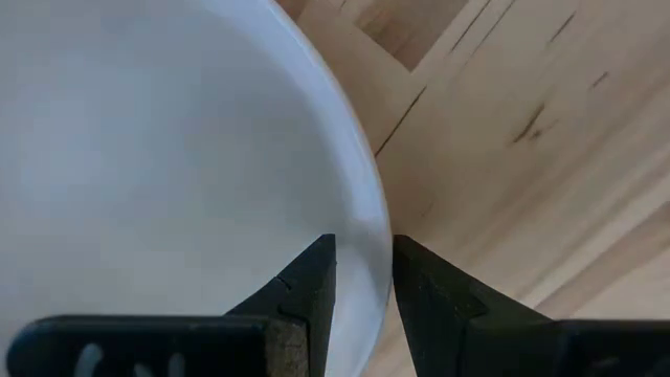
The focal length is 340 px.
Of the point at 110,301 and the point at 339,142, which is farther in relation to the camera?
the point at 110,301

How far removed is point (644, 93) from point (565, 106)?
0.069 feet

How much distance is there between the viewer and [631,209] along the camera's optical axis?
0.350 feet

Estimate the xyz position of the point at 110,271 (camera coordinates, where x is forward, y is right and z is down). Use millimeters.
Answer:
(122, -82, 29)

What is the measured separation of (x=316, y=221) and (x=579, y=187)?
83 millimetres

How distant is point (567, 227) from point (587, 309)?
36 millimetres

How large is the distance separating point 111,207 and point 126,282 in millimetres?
29

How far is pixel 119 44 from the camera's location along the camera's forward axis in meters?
0.09

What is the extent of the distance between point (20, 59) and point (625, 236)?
19.3 cm

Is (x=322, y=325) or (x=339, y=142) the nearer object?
(x=322, y=325)

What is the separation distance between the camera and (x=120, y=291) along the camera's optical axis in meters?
0.12

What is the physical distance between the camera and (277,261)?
116 millimetres

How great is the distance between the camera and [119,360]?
36 mm

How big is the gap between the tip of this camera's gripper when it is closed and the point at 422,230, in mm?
20

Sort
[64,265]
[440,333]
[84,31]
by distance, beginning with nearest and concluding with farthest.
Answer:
[440,333] → [84,31] → [64,265]

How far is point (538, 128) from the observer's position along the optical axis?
100 mm

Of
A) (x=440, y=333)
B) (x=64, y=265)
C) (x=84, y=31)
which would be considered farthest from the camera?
(x=64, y=265)

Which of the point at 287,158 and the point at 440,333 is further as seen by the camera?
the point at 287,158

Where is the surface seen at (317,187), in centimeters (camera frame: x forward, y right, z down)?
(10.5, -0.6, -0.1)

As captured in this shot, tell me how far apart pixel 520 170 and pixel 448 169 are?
0.02 m

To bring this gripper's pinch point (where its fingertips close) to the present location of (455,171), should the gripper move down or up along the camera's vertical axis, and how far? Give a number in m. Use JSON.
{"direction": "up", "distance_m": 0.025}

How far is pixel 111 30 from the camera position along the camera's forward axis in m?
0.09

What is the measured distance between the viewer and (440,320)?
2.81 inches

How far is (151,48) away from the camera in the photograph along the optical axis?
0.309ft

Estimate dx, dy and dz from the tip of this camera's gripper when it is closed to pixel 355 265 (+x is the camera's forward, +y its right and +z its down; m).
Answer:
(-0.001, -0.004, 0.005)

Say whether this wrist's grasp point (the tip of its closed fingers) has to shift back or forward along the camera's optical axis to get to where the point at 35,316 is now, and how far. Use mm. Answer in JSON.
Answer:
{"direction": "forward", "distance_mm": 20}

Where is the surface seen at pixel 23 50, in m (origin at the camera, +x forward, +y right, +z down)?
(0.095, -0.089, -0.040)
